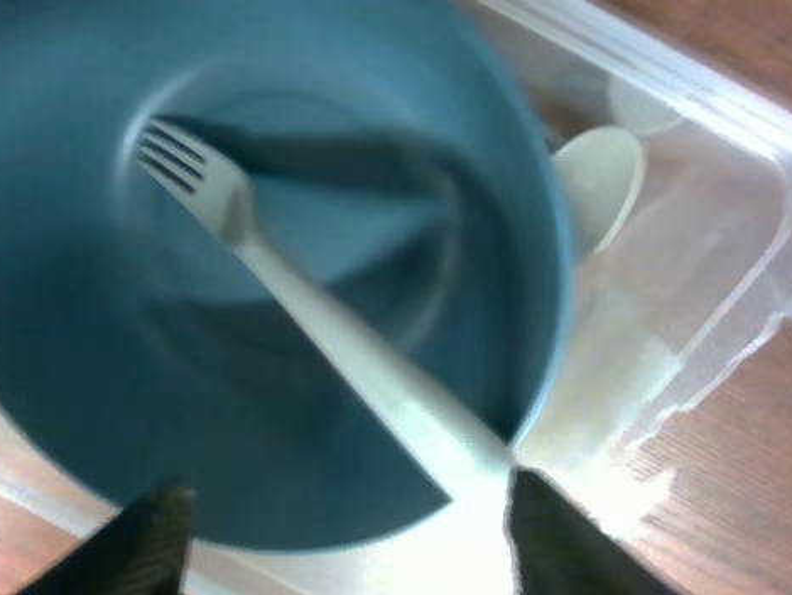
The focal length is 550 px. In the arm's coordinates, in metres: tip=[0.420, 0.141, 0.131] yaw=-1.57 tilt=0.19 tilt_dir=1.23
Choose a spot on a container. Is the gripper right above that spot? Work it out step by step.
Container: at (762, 201)
Where the gripper would land: (374, 357)
Offset right in the picture ≈ 0.125 m
Offset up in the picture ≈ 0.033 m
Picture right, in the arm's axes = (cos(yaw), sin(yaw)) = (cos(-1.57), sin(-1.57)) = (0.001, -1.000)
Picture up, in the arm's axes = (-sin(yaw), cos(yaw)) = (1.000, 0.001)
Move = offset right × picture right + offset up × picture up = 0.125 × (0.001, -1.000) + 0.033 × (1.000, 0.001) = (0.033, -0.125) m
New position = tip + move = (0.420, 0.141) + (0.033, -0.125) = (0.453, 0.016) m
Distance to move = √(0.033² + (-0.125)²) = 0.129 m
Lined up (within 0.02 m)? 0.129 ≥ 0.02, so no
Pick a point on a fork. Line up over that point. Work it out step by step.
Fork: at (325, 308)
Where the gripper would land: (374, 357)
Offset right in the picture ≈ -0.015 m
Offset up in the picture ≈ 0.008 m
Picture right, in the arm's axes = (cos(yaw), sin(yaw)) = (cos(-1.57), sin(-1.57)) = (0.001, -1.000)
Picture up, in the arm's axes = (-sin(yaw), cos(yaw)) = (1.000, 0.001)
Move = offset right × picture right + offset up × picture up = -0.015 × (0.001, -1.000) + 0.008 × (1.000, 0.001) = (0.008, 0.015) m
New position = tip + move = (0.420, 0.141) + (0.008, 0.015) = (0.428, 0.156) m
Distance to move = √(0.008² + 0.015²) = 0.017 m
Lined up already (within 0.02 m)? 0.017 < 0.02, so yes
